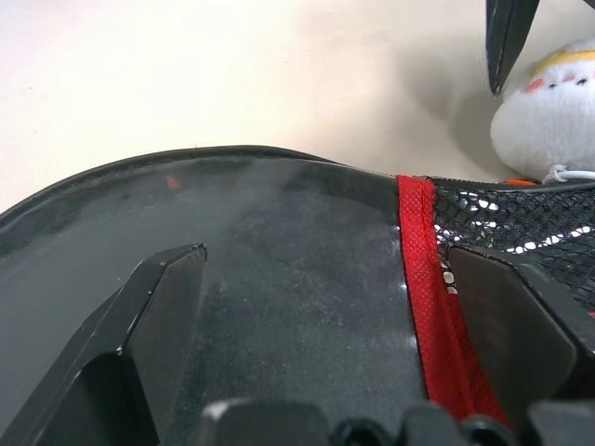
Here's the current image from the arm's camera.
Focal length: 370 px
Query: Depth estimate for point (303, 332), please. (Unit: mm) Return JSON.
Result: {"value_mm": 110}
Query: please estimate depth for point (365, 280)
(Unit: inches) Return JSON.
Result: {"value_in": 4.7}
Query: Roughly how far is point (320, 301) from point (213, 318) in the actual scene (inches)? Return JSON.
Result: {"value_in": 1.3}
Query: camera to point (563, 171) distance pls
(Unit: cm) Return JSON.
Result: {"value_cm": 12.9}
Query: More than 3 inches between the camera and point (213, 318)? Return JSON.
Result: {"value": true}
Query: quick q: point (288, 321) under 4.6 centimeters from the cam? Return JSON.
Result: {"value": false}
